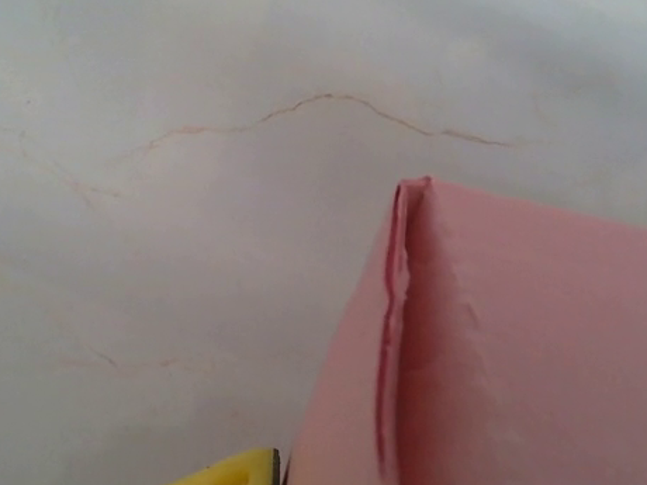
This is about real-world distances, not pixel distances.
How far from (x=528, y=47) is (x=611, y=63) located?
0.04 meters

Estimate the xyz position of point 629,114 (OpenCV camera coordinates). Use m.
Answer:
(0.124, -0.052, 0.237)

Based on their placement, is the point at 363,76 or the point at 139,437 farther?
the point at 363,76

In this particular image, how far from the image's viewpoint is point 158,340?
0.467 feet

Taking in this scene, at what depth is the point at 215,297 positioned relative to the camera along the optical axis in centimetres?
15.2

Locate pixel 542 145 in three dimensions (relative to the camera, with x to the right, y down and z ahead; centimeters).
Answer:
(8.1, -3.6, 21.4)

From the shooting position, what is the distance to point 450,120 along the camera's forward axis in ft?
0.67

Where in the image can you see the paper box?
(536,361)

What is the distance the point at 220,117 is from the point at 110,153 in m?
0.04

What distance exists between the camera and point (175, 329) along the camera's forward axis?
0.14 meters

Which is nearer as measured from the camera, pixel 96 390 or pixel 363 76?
pixel 96 390

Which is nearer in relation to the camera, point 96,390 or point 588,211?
point 96,390

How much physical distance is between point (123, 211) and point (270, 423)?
0.234 ft

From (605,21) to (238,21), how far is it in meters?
0.17

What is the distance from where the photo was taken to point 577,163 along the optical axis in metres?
0.22

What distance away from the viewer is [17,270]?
13.7 cm

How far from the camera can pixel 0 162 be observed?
14.7 cm

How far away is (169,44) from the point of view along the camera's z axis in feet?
0.59
